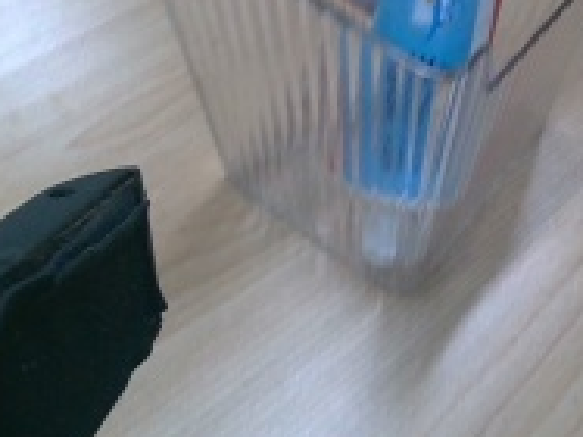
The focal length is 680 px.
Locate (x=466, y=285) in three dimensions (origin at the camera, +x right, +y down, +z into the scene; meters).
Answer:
(0.058, 0.022, 0.217)

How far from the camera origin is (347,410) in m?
0.199

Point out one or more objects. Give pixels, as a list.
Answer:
- clear ribbed plastic cup (360, 98)

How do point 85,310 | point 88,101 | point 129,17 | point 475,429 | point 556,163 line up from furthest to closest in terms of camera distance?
point 129,17 → point 88,101 → point 556,163 → point 475,429 → point 85,310

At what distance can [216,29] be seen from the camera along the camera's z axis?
0.586 feet

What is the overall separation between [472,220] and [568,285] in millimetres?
40

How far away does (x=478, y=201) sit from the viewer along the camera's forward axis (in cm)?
21.9

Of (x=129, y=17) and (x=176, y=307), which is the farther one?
(x=129, y=17)

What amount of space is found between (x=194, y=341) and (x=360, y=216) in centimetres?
6.4

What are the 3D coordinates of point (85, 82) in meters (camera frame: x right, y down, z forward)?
(-0.076, -0.052, 0.275)

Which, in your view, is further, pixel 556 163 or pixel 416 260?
pixel 556 163

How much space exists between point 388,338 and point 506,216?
0.204ft

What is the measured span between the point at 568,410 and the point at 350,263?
8.1cm

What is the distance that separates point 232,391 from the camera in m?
0.205

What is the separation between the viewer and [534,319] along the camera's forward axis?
0.208m

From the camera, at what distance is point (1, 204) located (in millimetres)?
247

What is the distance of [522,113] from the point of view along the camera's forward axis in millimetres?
202

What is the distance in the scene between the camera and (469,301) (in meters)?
0.213
